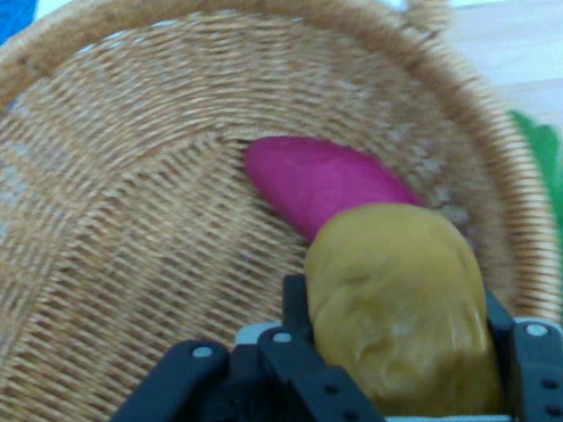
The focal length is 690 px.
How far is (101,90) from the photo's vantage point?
0.325 metres

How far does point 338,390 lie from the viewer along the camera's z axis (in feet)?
0.375

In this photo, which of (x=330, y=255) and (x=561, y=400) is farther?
(x=330, y=255)

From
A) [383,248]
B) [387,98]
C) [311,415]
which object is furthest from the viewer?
[387,98]

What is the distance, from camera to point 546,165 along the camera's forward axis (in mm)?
282

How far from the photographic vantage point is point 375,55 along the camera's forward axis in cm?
28.6

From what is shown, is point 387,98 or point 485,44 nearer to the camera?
point 387,98

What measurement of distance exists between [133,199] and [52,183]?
39 millimetres

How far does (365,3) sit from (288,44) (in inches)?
1.96

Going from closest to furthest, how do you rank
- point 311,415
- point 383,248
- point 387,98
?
1. point 311,415
2. point 383,248
3. point 387,98

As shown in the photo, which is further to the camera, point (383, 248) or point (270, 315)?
point (270, 315)

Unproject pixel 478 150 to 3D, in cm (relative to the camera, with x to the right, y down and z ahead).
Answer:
(7.4, -2.3, 26.3)

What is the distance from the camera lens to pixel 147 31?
0.308 m

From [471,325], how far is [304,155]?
152 mm

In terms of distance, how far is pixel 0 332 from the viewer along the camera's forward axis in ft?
1.072

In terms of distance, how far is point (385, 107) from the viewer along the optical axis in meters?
0.308

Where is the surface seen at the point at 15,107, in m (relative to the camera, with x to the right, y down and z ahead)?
(-0.118, -0.046, 0.307)

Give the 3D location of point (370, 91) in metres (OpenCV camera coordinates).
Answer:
(0.039, -0.053, 0.308)

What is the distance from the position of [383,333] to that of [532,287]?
0.350 feet

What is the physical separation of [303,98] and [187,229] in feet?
0.276

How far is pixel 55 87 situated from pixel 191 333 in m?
0.129

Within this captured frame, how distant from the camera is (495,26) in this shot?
342 millimetres

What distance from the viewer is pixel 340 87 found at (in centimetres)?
31.8
